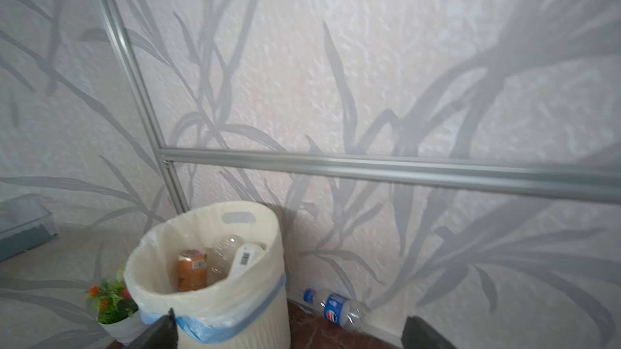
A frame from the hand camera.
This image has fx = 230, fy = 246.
[request] How far does the bin located at (232,317) sit to either side of the jaws?
A. left 74 mm B. right 74 mm
[reply] A. left 74 mm
[request] What distance is the bin located at (232,317) from the camera at?
A. 601 mm B. 327 mm
[reply] B. 327 mm
